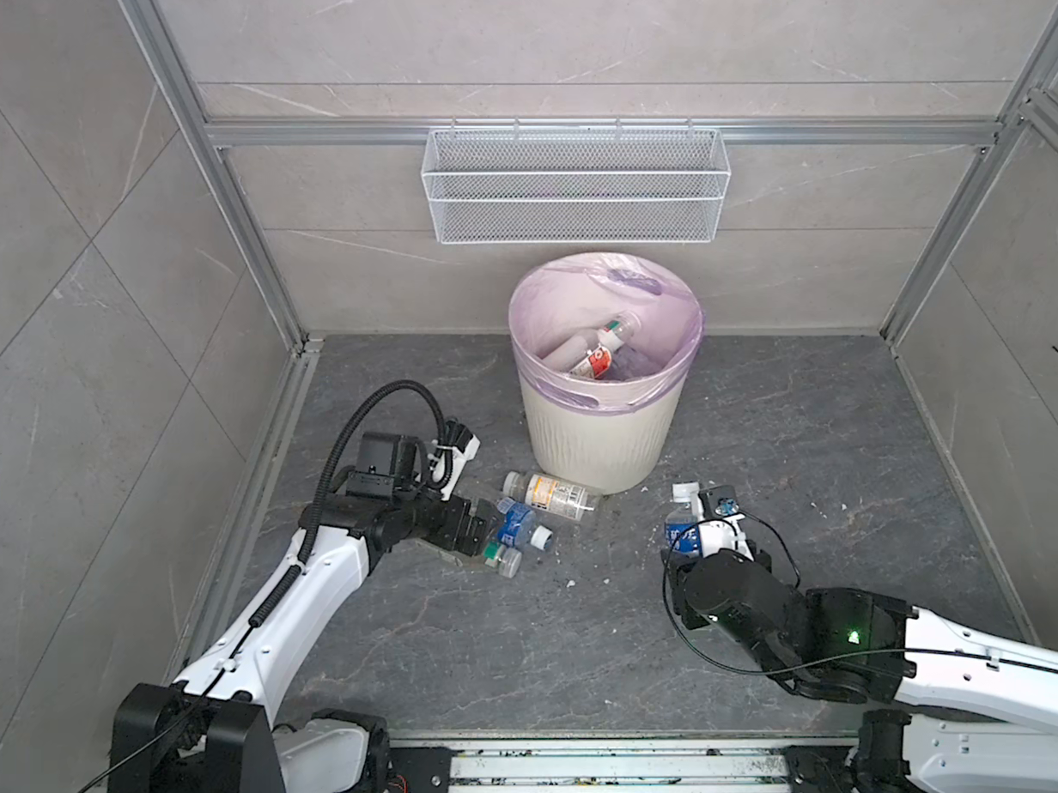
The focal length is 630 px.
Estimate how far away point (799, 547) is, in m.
0.949
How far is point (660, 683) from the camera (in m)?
0.826
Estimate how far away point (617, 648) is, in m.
0.853
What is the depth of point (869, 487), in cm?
101.7
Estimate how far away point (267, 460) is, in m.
1.078
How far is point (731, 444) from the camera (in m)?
1.070
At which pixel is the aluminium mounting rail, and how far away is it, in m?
(710, 778), 0.765 m
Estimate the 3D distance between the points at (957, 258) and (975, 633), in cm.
82.0
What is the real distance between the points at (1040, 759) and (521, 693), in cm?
55.0
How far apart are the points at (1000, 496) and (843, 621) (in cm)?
66.2
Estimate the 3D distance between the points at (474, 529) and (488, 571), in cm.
18.8
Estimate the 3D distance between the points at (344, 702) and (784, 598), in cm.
59.6
